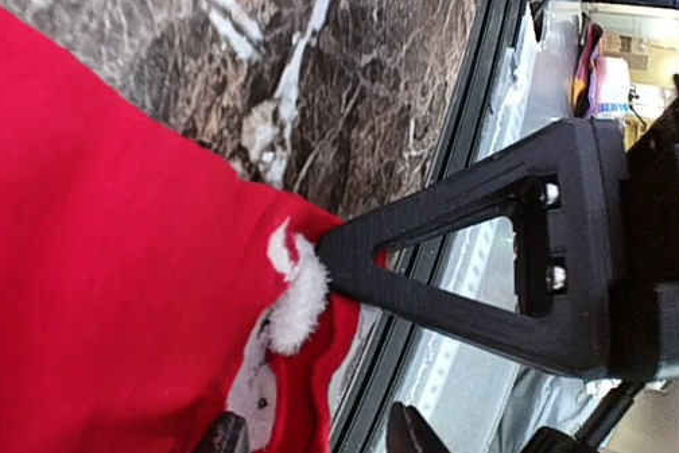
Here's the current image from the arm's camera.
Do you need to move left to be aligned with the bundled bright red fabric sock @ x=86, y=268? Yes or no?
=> yes
